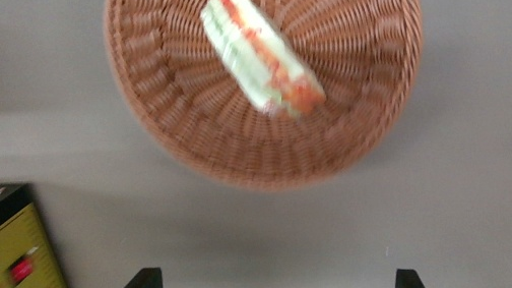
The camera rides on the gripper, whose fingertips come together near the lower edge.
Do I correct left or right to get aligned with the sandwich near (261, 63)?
left

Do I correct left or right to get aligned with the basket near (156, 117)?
left

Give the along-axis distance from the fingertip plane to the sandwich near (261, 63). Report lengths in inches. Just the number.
6.7

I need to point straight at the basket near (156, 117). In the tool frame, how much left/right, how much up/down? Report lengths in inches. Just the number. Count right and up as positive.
[-5.7, 1.7]

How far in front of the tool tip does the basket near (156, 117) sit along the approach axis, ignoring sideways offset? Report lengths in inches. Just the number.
9.9

